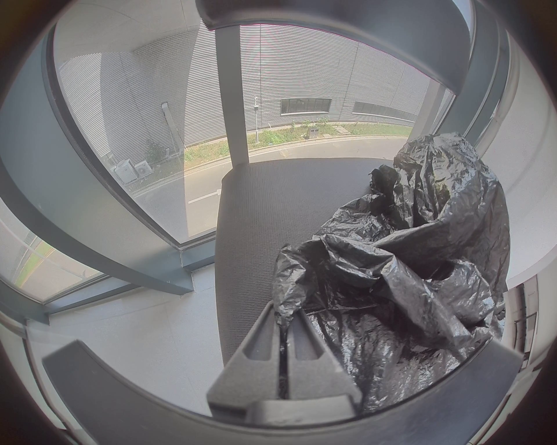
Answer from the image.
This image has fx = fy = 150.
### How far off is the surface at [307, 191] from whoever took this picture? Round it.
Approx. 18 cm.

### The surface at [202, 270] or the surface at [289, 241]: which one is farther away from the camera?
The surface at [202, 270].

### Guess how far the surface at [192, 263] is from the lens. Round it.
Approx. 49 cm.

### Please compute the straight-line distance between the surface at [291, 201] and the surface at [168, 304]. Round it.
Approx. 62 cm.

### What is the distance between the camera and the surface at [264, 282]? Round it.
Approx. 13 cm.

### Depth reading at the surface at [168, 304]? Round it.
Approx. 45 cm.

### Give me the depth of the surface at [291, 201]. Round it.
Approx. 17 cm.

